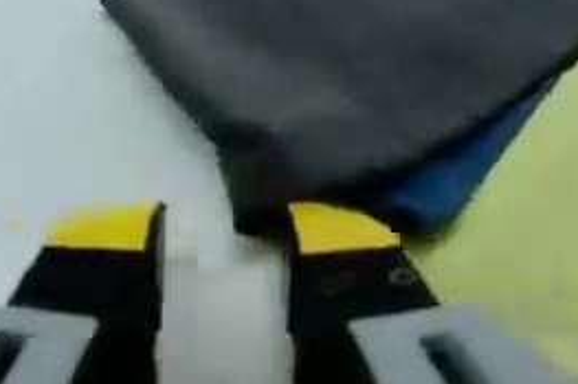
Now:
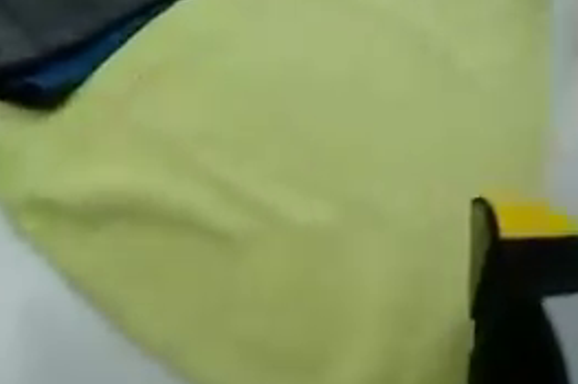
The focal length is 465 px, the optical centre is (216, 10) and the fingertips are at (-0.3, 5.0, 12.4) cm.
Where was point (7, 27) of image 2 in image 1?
[346, 97]
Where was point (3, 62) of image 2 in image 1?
[358, 159]
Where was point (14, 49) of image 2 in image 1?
[367, 137]
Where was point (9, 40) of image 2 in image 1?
[356, 121]
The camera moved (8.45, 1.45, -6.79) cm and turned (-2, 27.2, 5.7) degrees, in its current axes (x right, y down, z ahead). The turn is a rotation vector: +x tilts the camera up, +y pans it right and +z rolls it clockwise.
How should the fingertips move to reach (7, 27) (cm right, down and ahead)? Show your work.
Same point in image 1: (346, 97)
Lens distortion: too large to triangulate
Depth by eye ≈ 23.4 cm
Right of the camera ≈ -11.3 cm
Down from the camera ≈ 0.9 cm
Offset = (right, down, depth) - fingertips = (-11.3, 0.9, 23.4) - (-0.3, 5.0, 12.4) = (-11.0, -4.1, 11.0) cm
Between the fingers? no
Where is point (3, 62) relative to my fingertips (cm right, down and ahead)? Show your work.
Same point in image 1: (358, 159)
Lens distortion: too large to triangulate
Depth by eye ≈ 20.6 cm
Right of the camera ≈ -10.2 cm
Down from the camera ≈ 2.5 cm
Offset = (right, down, depth) - fingertips = (-10.2, 2.5, 20.6) - (-0.3, 5.0, 12.4) = (-9.9, -2.5, 8.2) cm
Between the fingers? no
